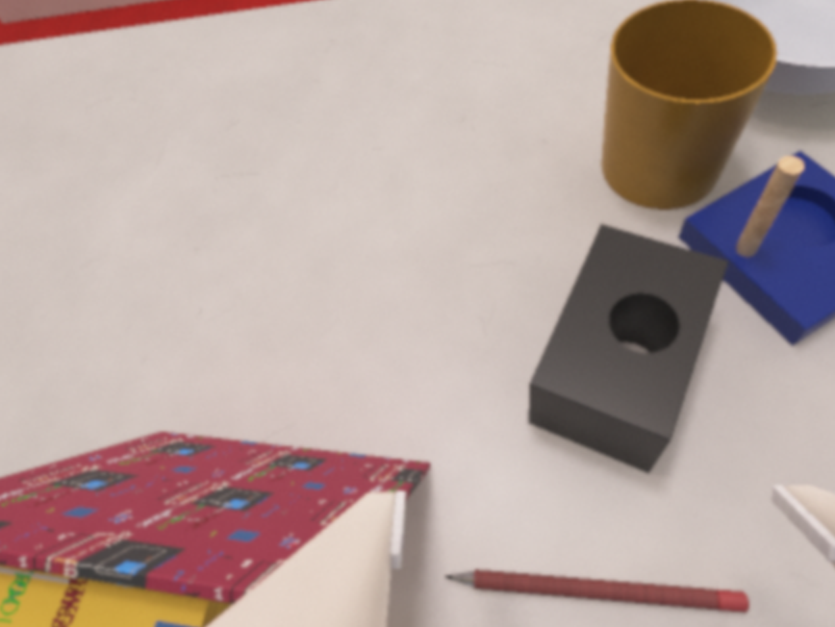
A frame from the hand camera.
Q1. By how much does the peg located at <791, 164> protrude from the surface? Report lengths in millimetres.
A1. 60 mm.

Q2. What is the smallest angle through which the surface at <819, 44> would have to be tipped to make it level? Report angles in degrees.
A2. 0°.

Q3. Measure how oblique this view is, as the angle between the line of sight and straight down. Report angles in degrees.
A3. 31°.

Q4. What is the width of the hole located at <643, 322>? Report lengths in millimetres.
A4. 29 mm.

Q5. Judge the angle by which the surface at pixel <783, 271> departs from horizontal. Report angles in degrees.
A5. 0°.

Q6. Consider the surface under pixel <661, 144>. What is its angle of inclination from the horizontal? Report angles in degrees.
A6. 87°.

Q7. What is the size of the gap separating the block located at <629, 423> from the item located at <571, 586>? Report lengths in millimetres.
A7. 45 mm.

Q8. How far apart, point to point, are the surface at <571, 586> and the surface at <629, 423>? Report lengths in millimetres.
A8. 71 mm.

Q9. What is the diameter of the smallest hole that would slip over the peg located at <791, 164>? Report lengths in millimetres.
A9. 10 mm.

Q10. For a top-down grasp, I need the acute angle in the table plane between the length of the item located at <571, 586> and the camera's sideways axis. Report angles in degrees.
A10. 6°.

